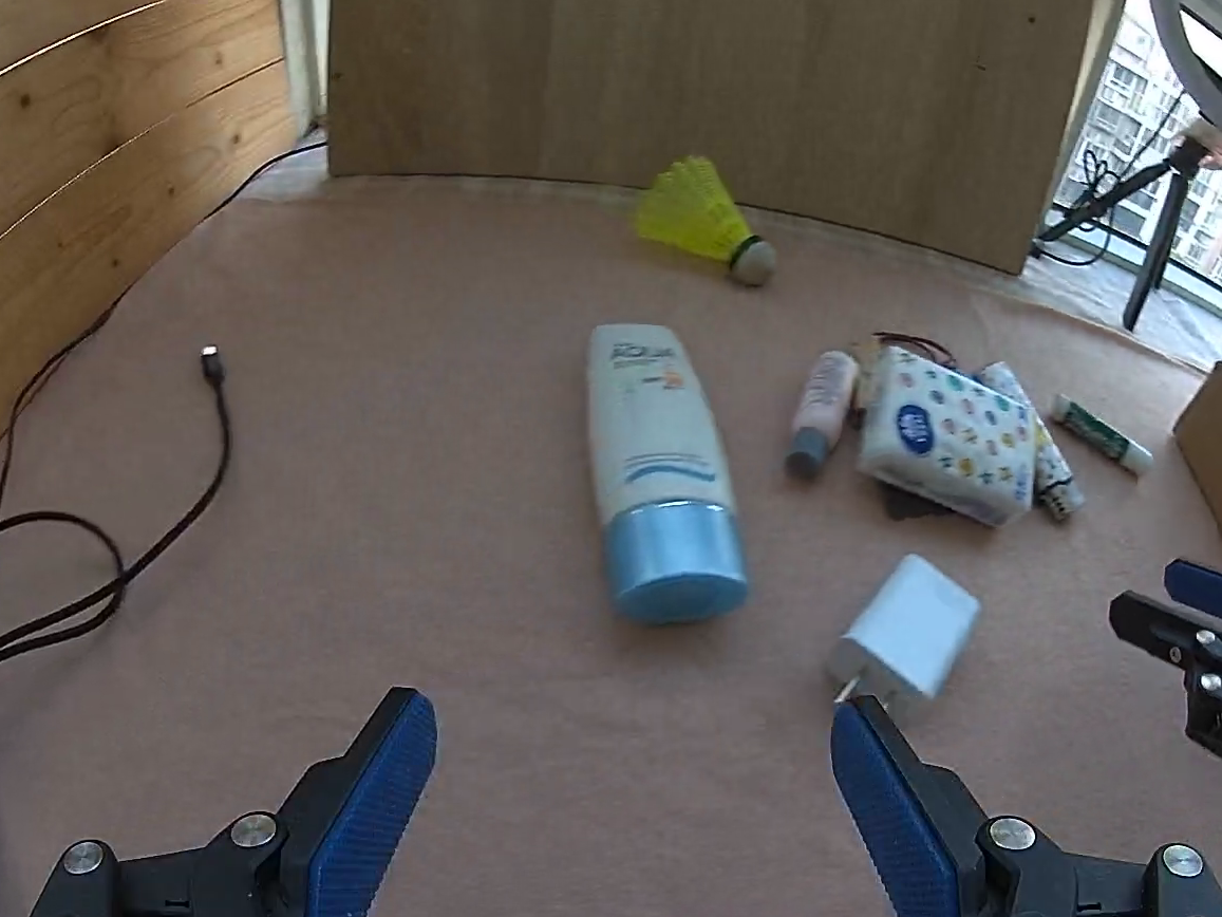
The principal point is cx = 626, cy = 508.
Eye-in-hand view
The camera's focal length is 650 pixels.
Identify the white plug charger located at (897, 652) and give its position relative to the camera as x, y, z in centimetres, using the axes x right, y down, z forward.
(8.1, 4.0, 18.7)

